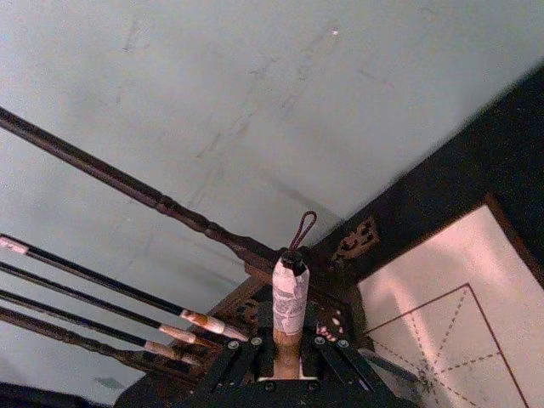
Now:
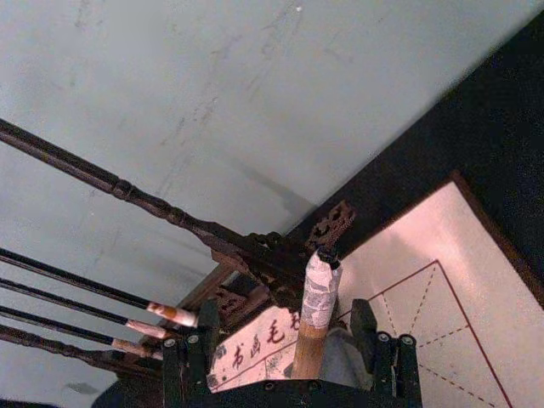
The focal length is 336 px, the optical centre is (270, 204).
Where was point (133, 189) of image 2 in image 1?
[174, 205]
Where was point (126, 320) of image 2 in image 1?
[159, 324]
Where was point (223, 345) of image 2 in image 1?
hidden
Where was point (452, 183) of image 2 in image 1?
[485, 206]
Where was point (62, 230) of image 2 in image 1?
[100, 234]
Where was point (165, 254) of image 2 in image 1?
[195, 260]
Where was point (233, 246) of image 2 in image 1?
[265, 260]
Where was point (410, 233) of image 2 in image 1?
[440, 254]
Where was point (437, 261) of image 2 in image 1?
[467, 284]
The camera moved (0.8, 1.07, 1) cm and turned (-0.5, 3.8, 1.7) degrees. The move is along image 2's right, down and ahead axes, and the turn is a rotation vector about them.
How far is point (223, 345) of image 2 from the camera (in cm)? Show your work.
Match in image 1: hidden, so can't triangulate
Estimated depth ≈ 42.7 cm
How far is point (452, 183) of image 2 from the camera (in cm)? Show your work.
Match in image 1: (485, 206)
Lens distortion: small
Without the rotation = (485, 206) rotated by (0.5, -3.8, -1.7) degrees = (455, 197)
Parallax in y = 197 - 183 = 14 px
Pixels from centre = 197 - 204 = -7 px
Depth = (focal length × move down - pixels from centre × move ahead) / parallax = (336 × 1.07 - (-7) × 1) / 14 = (359.52 - (-7)) / 14 = 366.52 / 14 = 26.2 cm
